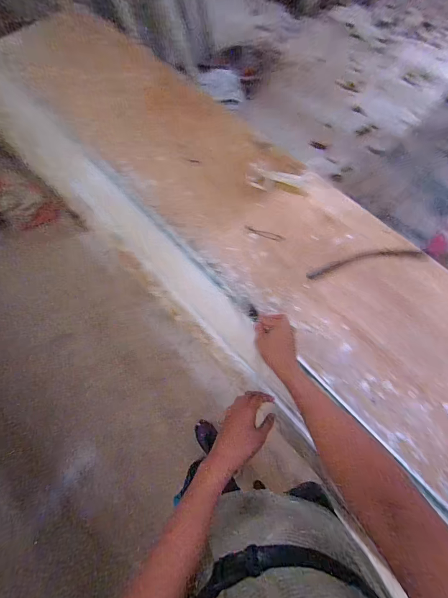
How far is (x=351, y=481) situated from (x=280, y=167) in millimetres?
898

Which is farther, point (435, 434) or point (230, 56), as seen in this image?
point (230, 56)

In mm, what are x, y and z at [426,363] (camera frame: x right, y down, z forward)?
(482, 153, 680)

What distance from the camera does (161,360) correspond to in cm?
158.1

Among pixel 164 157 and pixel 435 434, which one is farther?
pixel 164 157

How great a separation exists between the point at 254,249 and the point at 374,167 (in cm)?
153.3

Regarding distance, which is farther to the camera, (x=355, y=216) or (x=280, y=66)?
(x=280, y=66)

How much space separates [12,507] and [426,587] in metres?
1.098

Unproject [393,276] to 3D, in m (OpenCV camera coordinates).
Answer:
(0.455, -0.061, 0.760)

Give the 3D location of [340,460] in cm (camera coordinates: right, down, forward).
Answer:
(16.3, 22.6, 40.6)

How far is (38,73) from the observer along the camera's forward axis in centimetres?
101.2

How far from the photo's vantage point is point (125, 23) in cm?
120.8

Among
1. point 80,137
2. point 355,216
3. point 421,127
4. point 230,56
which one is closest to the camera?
point 355,216

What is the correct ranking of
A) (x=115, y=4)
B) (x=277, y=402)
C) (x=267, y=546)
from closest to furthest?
(x=267, y=546) < (x=277, y=402) < (x=115, y=4)

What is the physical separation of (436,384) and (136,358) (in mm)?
1348

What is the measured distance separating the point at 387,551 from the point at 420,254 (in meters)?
0.708

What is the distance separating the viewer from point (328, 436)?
42.6 cm

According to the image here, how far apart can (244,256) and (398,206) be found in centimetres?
78.4

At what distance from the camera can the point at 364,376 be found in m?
0.676

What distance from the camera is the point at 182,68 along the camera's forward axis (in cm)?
146.7

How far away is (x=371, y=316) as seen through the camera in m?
0.720

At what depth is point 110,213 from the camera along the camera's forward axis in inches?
30.99

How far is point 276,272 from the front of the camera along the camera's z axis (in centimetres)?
77.1
